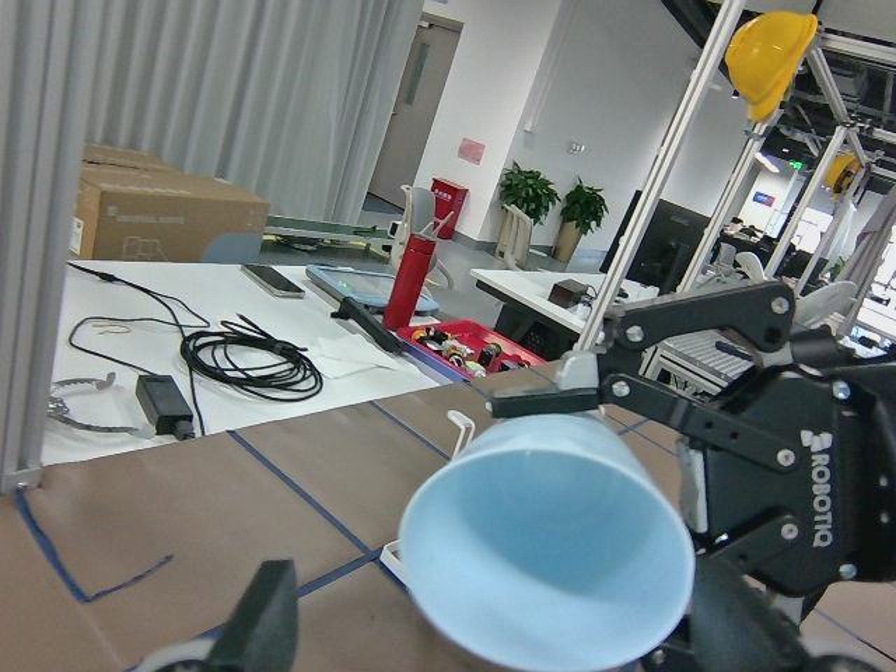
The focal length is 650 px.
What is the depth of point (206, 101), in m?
3.65
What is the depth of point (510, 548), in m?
0.20
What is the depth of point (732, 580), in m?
0.13
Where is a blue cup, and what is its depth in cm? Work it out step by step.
Position in the image: (549, 556)
Edges: (445, 634), (648, 479)
Span in the image = √((648 - 445)² + (634 - 479)²) = 255 px
Actual span ≈ 7.1 cm
Depth = focal length × actual span / span in the image = 650 × 7.1 / 255 = 18.1 cm
